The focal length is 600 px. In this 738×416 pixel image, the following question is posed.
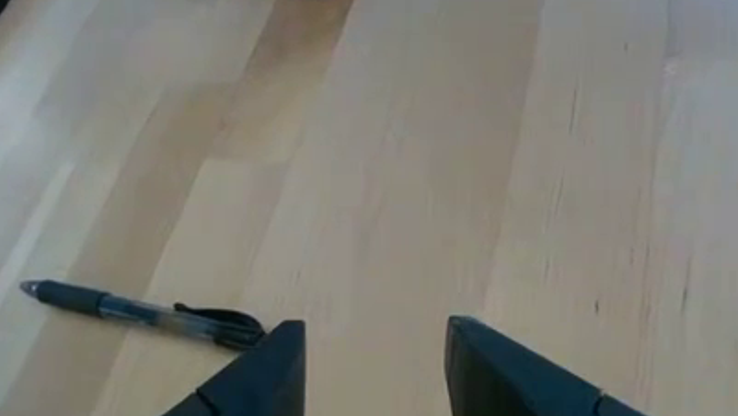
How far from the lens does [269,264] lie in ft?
0.793

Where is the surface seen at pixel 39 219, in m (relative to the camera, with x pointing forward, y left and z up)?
(0.293, 0.171, -0.006)

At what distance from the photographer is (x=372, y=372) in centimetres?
20.6

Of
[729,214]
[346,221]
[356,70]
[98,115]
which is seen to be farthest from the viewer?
[98,115]

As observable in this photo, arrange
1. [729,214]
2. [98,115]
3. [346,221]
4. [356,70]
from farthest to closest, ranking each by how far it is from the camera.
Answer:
[98,115], [356,70], [346,221], [729,214]

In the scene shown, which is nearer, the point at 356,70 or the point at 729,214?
the point at 729,214

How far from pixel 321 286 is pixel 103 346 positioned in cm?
9.7

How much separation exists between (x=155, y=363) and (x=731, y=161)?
22.3cm

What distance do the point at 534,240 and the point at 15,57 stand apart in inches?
14.22

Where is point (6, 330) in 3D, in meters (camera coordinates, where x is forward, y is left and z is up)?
(0.257, 0.169, -0.057)

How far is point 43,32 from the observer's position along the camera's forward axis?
39.6 cm

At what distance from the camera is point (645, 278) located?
20.2 centimetres

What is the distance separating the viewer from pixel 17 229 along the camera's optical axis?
0.293 metres

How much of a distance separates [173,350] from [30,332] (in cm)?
7.9

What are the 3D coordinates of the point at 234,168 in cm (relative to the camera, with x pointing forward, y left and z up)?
(27.7, 6.4, 1.8)

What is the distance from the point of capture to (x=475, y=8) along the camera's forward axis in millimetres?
293

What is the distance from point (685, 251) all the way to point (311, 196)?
0.139 meters

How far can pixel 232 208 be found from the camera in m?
0.263

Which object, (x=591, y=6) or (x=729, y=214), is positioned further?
(x=591, y=6)

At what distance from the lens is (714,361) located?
184 mm

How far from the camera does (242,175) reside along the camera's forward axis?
0.273 metres

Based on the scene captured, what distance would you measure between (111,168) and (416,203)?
165mm

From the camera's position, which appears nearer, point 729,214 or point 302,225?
point 729,214
